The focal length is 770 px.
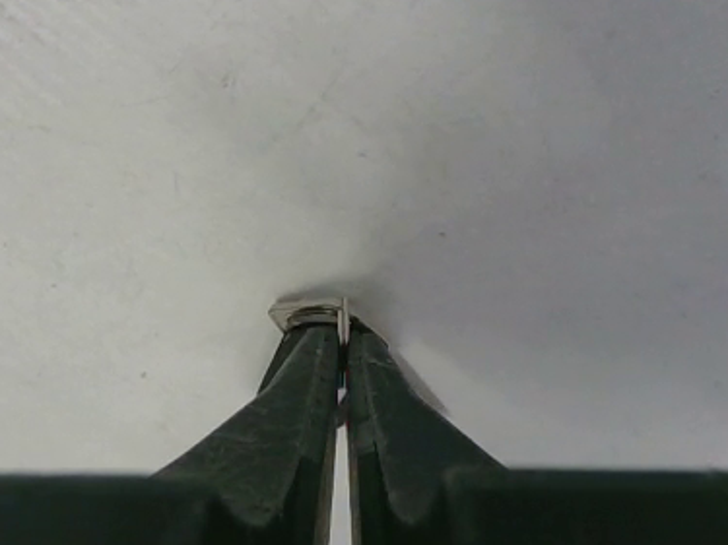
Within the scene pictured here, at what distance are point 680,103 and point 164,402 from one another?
0.452ft

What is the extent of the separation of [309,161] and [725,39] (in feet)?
0.229

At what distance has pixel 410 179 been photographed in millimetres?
137

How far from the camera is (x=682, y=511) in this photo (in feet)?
0.108

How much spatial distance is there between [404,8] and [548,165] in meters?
0.038

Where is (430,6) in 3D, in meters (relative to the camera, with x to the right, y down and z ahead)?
(0.010, -0.040, 0.114)

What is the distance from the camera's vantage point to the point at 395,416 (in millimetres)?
96

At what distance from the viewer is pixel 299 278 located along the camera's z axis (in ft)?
0.517

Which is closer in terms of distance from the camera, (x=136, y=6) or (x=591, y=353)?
(x=136, y=6)

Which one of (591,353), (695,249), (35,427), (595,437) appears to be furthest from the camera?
(35,427)

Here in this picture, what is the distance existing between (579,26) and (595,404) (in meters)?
0.094

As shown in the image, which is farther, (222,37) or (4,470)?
(4,470)

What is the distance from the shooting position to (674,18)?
11.2 cm

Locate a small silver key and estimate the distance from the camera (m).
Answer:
[317, 311], 0.162 m

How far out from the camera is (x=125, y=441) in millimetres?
209

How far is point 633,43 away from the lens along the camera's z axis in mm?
115

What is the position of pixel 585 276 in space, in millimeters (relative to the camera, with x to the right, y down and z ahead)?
(43, 1, 149)

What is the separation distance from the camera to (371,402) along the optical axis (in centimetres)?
10.2
